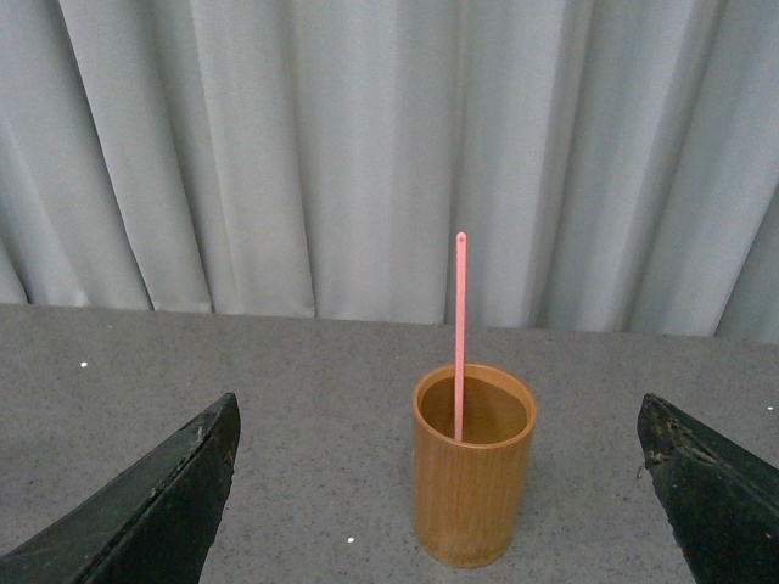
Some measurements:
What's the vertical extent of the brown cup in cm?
12.8
